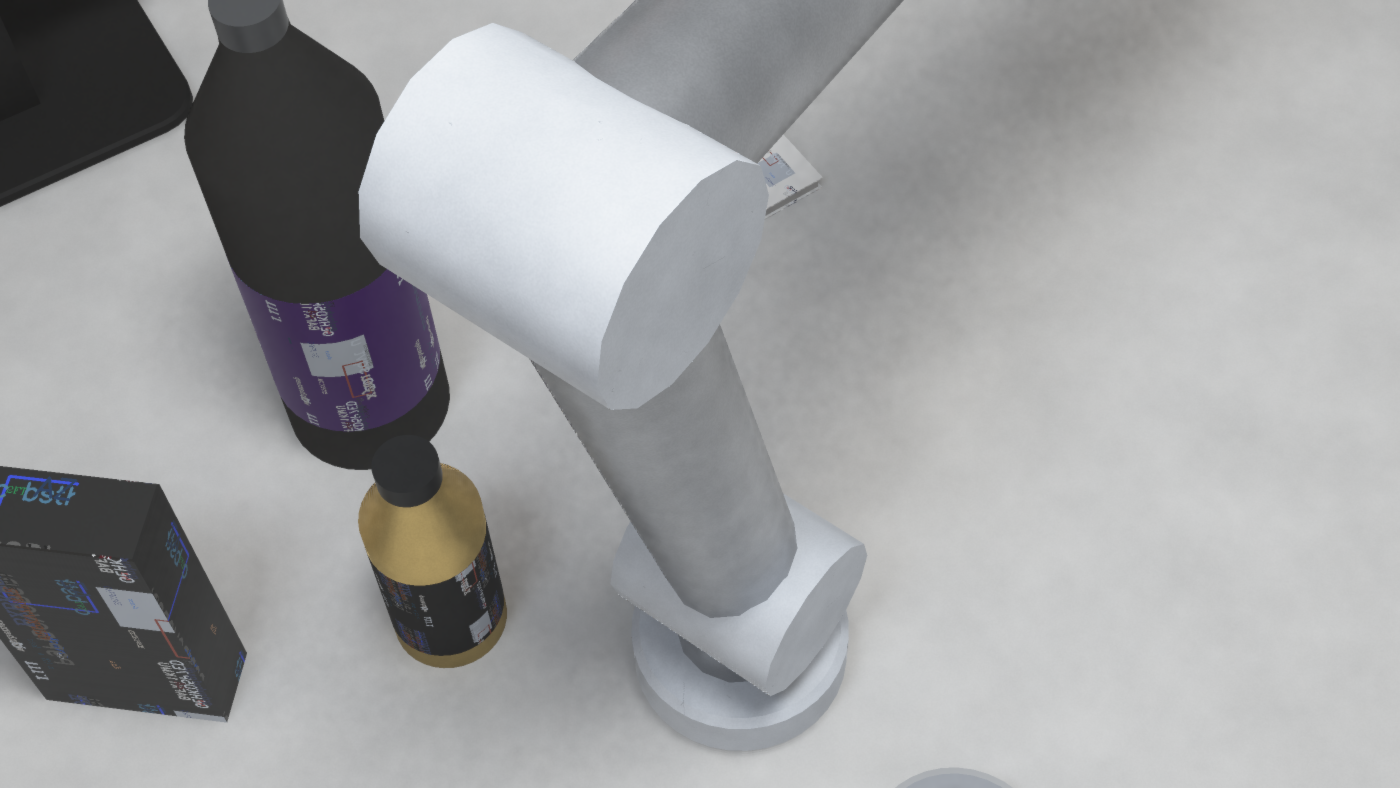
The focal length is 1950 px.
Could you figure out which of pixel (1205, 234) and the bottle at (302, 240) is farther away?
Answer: pixel (1205, 234)
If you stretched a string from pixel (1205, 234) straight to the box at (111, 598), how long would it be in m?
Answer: 0.631
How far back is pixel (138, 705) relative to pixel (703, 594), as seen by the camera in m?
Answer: 0.132
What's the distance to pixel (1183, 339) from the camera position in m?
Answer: 1.077
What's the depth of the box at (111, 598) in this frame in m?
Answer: 0.858
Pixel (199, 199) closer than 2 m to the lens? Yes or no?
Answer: Yes
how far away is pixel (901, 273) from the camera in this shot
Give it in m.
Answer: 1.105
